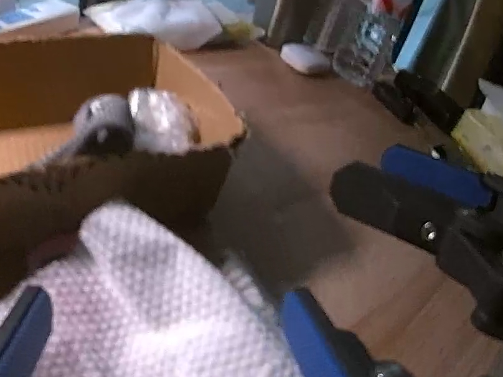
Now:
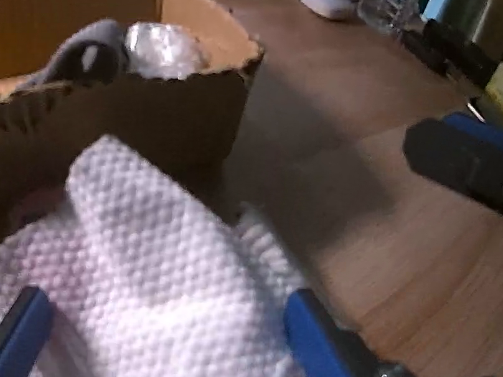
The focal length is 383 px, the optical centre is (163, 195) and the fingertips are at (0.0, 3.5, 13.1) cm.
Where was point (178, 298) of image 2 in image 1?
[177, 322]
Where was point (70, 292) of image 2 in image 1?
[88, 317]
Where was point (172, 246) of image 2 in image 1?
[170, 280]
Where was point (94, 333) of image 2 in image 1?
[112, 352]
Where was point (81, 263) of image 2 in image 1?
[98, 295]
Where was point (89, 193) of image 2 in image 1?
[100, 244]
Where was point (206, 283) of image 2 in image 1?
[199, 308]
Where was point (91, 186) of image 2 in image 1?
[102, 237]
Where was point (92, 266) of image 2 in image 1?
[107, 298]
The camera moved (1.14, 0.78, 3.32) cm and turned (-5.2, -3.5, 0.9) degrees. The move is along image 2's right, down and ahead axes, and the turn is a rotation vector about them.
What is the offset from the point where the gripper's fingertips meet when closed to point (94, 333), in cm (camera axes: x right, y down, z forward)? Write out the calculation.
Match in image 1: (112, 352)
Lens distortion: significant, but it mostly cancels in the depth
With the camera's turn undone = (112, 352) rotated by (5.2, 3.5, -0.9) degrees = (139, 313)
Disparity in x = 139 - 94 = 45 px
Pixels from centre = 139 - 163 = -24 px
Depth = (focal length · move right - pixels from centre · move ahead) / disparity = (383 · 1.14 - (-24) · 3.32) / 45 = (436.62 - (-79.68)) / 45 = 516.3 / 45 = 11.5 cm
Right of the camera ≈ -2.2 cm
Down from the camera ≈ 4.4 cm
From the fingertips = (right, down, depth) - fingertips = (-2.2, 4.4, 11.5) - (0.0, 3.5, 13.1) = (-2.2, 0.9, -1.6) cm
Between the fingers? maybe
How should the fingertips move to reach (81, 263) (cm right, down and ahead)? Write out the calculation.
Match in image 1: (98, 295)
Lens distortion: small
With the camera's turn undone = (98, 295) rotated by (5.2, 3.5, -0.9) degrees = (124, 259)
Disparity in x = 124 - 81 = 43 px
Pixels from centre = 124 - 163 = -39 px
Depth = (focal length · move right - pixels from centre · move ahead) / disparity = (383 · 1.14 - (-39) · 3.32) / 43 = (436.62 - (-129.48)) / 43 = 566.1 / 43 = 13.2 cm
Right of the camera = (x - centre x) · depth / focal length = (81 - 163) · 13.2 / 383 = -2.8 cm
Down from the camera = (y - centre y) · depth / focal length = (263 - 195) · 13.2 / 383 = 2.3 cm
From the fingertips = (right, down, depth) - fingertips = (-2.8, 2.3, 13.2) - (0.0, 3.5, 13.1) = (-2.8, -1.2, 0.1) cm
Between the fingers? maybe
